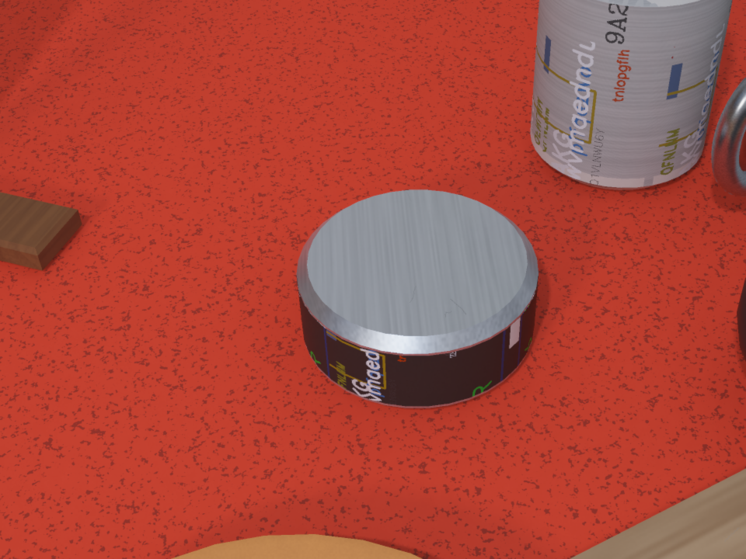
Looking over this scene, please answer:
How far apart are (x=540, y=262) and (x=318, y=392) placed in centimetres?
10.7

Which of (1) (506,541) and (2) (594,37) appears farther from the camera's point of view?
(2) (594,37)

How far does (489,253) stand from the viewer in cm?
39.7

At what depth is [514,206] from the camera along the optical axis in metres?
0.470

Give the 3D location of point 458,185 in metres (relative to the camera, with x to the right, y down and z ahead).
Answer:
(0.036, -0.040, 0.482)

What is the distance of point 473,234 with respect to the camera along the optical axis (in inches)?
15.91

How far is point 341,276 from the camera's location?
39.1 cm

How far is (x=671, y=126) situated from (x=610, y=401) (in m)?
0.124

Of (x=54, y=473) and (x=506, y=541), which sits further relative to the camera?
(x=54, y=473)

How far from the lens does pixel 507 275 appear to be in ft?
1.273

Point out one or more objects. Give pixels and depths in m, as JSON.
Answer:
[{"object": "can", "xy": [417, 298], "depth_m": 0.381}]

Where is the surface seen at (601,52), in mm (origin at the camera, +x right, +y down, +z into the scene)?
(87, -86, 428)

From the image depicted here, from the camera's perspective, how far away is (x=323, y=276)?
15.40 inches

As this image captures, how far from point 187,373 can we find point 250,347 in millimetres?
25

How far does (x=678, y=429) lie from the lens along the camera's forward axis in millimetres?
380

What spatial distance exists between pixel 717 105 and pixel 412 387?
23.2 cm

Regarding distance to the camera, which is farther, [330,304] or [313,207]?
[313,207]

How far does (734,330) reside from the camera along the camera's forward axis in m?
0.413
